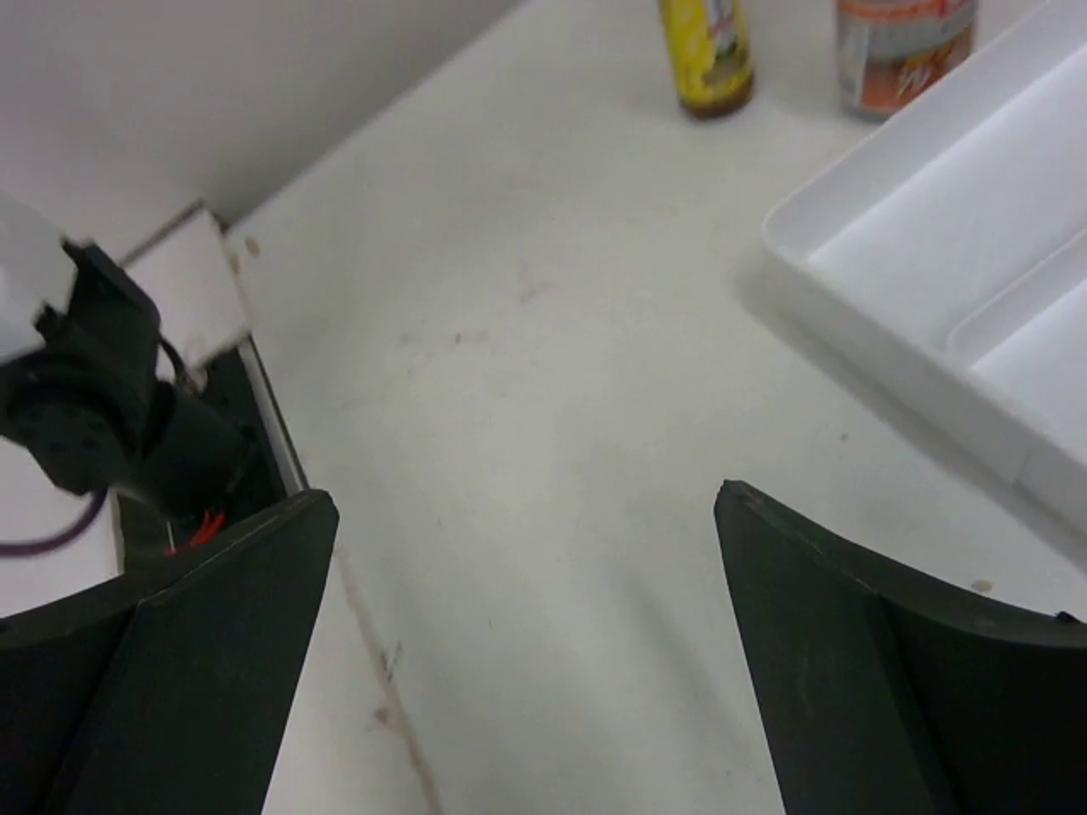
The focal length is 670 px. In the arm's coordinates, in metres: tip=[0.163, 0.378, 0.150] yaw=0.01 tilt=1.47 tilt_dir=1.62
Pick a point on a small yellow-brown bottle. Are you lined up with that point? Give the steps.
Small yellow-brown bottle: pixel (704, 29)
Going straight down, the gripper lands at: (668, 647)
Gap right in the image ~ 0.067 m
Gap up in the image ~ 0.286 m
Image right, in the arm's axes = (cos(yaw), sin(yaw)) = (cos(0.01), sin(0.01)) = (1.000, 0.010)
Image up, in the arm's axes = (-sin(yaw), cos(yaw)) = (-0.010, 1.000)
Move = gap right * image right + gap up * image up = 0.067 * (1.000, 0.010) + 0.286 * (-0.010, 1.000) = (0.064, 0.287) m
Goal = tip + move = (0.163, 0.378) + (0.064, 0.287) = (0.227, 0.665) m
Distance to move = sqrt(0.064**2 + 0.287**2) = 0.294 m
Lined up (within 0.02 m)? 0.294 >= 0.02, so no
